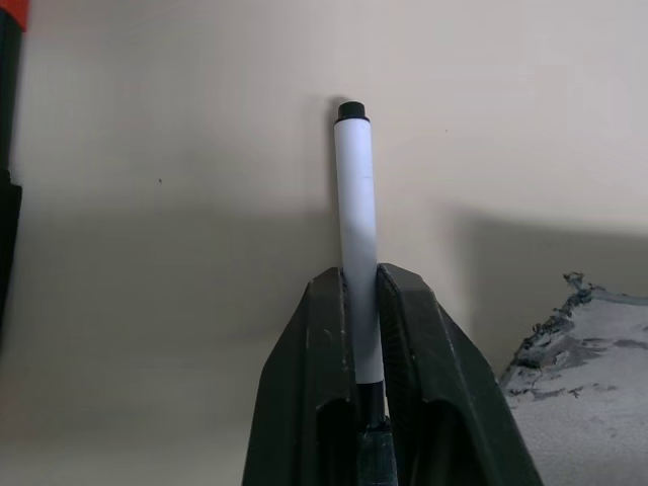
How far back from the lens is the white marker at column 354, row 203? Reply in plain English.
The depth is 101 millimeters.
What depth would a depth sensor at the camera report for pixel column 349, row 46? Reply in plain English.
112 millimeters from the camera.
Check: pixel column 535, row 356 nearer than 200 millimeters to camera? Yes or no?
Yes.
Say whether pixel column 18, row 56 is located less than 200 millimeters from the camera that shot this. Yes or no?
Yes.
Pixel column 535, row 356 is how far from pixel column 18, row 56? Reply in plain English.
approx 148 millimeters
How far does the camera sit from pixel column 217, row 188? Reply in plain English.
Approximately 104 millimeters.
Could you estimate how far pixel column 384, row 411 is from the camera? Reply in plain English.
Looks like 95 millimeters.
